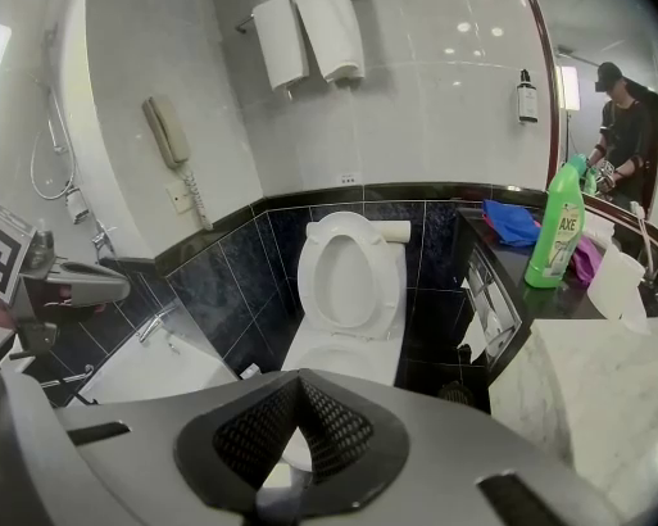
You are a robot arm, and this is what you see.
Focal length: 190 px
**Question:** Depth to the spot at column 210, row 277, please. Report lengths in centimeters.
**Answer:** 60.3

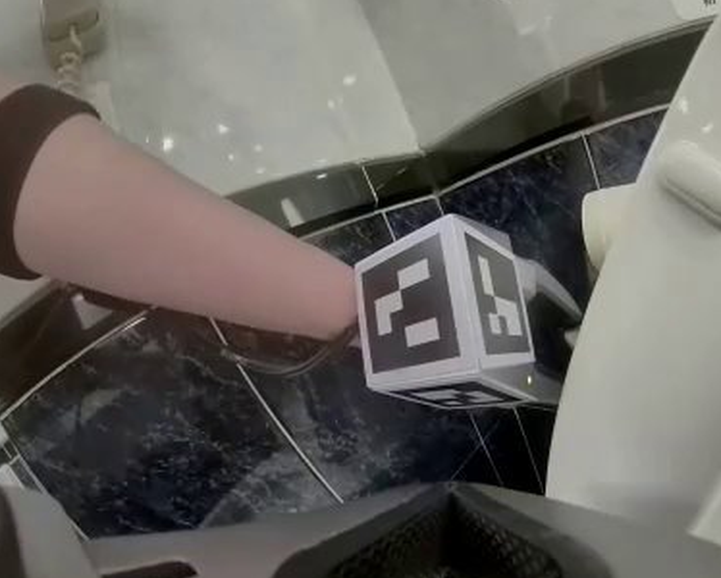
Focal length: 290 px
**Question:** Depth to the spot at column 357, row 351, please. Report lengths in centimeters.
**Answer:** 34.9

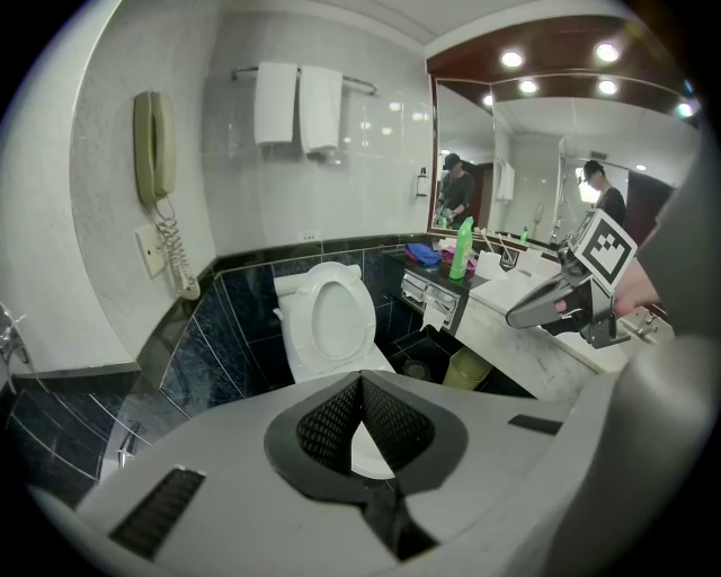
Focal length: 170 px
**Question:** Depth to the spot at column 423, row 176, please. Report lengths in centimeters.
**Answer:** 82.8

